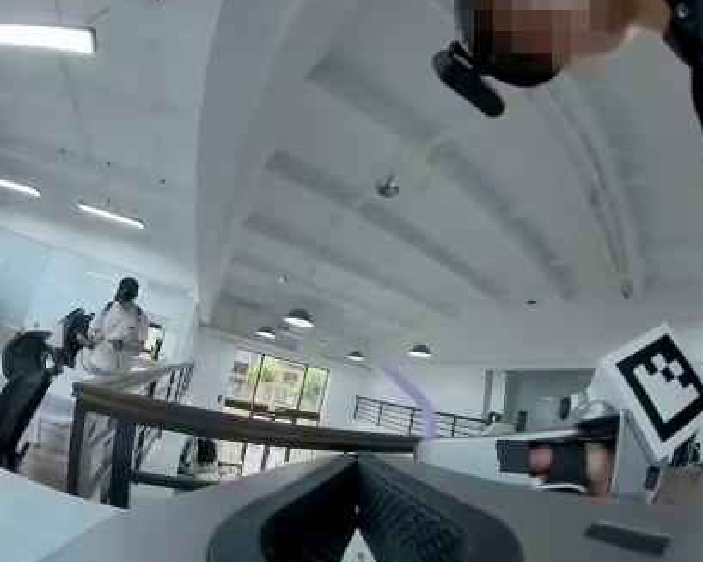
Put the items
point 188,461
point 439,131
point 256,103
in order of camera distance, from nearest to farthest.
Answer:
point 256,103 < point 439,131 < point 188,461

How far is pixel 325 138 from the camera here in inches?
115.94

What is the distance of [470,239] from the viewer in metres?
4.073

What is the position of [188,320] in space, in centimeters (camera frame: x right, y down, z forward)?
(-333.4, 69.8, 472.9)

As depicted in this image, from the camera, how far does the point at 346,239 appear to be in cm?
476.1

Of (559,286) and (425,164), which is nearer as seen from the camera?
(425,164)

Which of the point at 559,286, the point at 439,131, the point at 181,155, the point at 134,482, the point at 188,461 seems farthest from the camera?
the point at 188,461

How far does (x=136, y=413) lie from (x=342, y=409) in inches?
256.12

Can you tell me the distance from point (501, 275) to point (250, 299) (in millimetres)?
6305

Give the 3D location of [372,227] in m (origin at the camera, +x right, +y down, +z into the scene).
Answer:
(0.335, -0.883, 4.285)

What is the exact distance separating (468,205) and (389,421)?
540.8cm

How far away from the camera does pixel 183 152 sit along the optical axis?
128.98 inches

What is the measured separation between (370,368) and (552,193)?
19.381 feet

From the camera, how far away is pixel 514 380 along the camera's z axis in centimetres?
584.0

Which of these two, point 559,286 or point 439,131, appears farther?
point 559,286

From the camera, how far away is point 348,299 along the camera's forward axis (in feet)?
21.756

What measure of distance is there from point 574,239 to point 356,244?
3.603m

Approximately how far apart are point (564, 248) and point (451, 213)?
194.5 cm

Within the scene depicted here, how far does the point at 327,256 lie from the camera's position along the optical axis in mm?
5201

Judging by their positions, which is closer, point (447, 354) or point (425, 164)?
point (425, 164)

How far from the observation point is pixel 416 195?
3.475 meters

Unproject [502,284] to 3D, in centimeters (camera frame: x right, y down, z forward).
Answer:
(322.6, -2.1, 509.4)

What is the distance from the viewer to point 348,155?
3.128m
